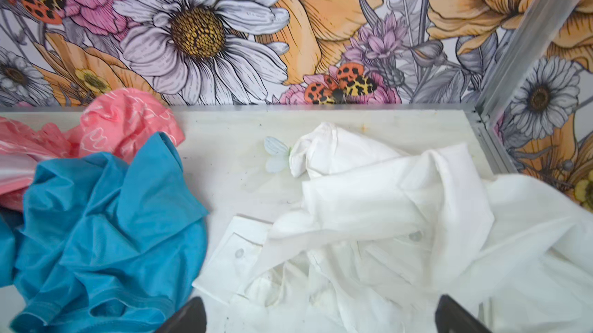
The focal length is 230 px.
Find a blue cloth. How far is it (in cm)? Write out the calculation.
Position in the image: (110, 240)
Edge pixels: (78, 158), (122, 332)
Size in the image = sqrt((122 - 78)**2 + (332 - 158)**2) = 179 px
True size ~ 20.2 cm
Depth = focal length * true size / size in the image = 230 * 20.2 / 179 = 26.0 cm
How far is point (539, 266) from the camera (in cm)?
24.2
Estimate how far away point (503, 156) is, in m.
0.460
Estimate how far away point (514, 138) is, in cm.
44.1
